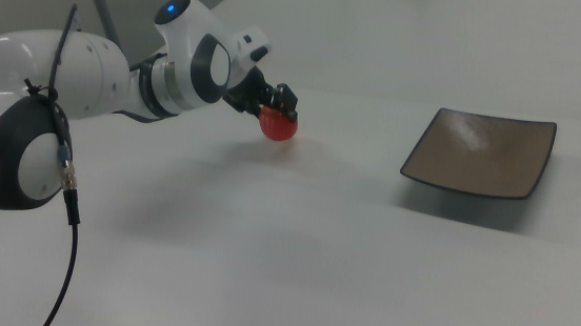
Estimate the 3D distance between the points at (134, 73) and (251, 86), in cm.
21.6
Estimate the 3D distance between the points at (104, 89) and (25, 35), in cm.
10.9
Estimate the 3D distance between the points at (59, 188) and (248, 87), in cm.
51.7
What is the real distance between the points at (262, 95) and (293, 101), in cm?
6.2
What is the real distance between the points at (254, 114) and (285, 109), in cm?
8.2
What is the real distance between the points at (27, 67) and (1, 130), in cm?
9.6
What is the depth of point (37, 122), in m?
0.634
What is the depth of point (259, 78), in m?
1.147
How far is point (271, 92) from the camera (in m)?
1.165
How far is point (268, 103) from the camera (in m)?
1.187
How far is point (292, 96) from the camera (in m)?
1.182
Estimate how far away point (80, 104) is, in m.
0.748
